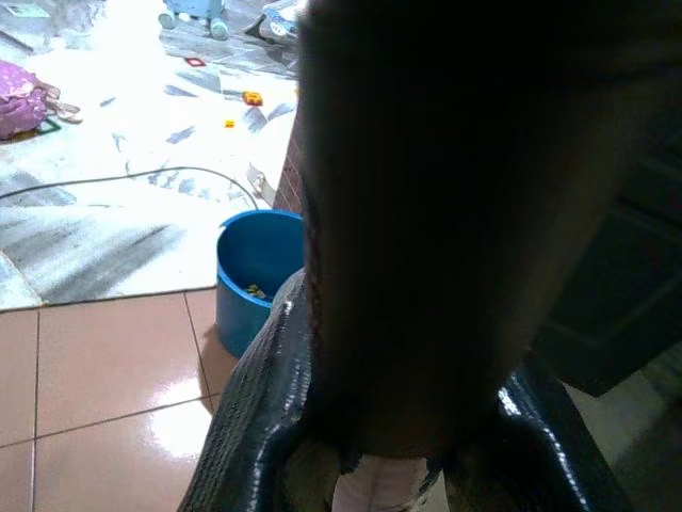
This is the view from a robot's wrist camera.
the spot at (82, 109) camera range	142.9 centimetres
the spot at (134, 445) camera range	77.8 centimetres
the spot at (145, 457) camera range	77.0 centimetres
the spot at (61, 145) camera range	127.4 centimetres
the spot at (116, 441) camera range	77.4 centimetres
